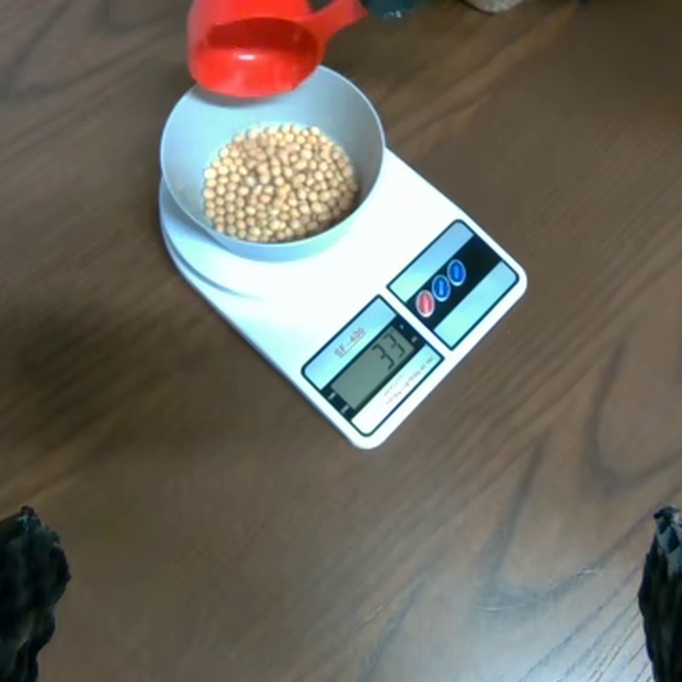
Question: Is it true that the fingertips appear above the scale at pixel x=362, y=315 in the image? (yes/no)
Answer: No.

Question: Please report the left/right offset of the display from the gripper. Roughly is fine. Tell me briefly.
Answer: It comes to 1 centimetre to the right.

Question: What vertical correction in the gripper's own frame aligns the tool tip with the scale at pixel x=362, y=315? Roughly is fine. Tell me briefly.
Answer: It's 8 centimetres down in the gripper's frame.

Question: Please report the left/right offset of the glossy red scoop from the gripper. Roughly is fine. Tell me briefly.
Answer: It comes to 5 centimetres to the left.

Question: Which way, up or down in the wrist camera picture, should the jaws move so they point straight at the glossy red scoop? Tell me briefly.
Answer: It's up.

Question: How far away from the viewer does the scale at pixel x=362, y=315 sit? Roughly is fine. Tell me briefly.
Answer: That's 37 centimetres.

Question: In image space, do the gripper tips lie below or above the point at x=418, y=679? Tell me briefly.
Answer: In the photo, the gripper tips are above the point at x=418, y=679.

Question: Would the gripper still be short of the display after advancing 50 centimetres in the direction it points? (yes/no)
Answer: no

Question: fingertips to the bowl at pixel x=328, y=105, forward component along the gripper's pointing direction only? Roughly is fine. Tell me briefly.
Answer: Approx. 31 centimetres.

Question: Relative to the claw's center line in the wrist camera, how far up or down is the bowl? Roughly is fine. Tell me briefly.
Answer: Shift 4 centimetres up to line up.

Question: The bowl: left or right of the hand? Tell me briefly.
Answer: From what I can see, left.

